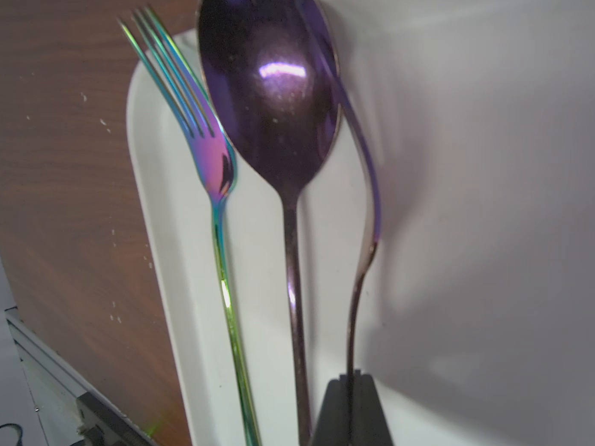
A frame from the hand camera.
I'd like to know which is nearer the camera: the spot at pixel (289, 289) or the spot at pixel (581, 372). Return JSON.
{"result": "spot at pixel (581, 372)"}
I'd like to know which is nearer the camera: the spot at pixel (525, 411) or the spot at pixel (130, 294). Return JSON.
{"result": "spot at pixel (525, 411)"}
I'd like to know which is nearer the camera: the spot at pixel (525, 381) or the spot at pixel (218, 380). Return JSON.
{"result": "spot at pixel (525, 381)"}
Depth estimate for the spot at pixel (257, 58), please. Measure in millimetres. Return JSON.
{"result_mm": 85}
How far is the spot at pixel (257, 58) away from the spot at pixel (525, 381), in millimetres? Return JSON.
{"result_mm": 113}
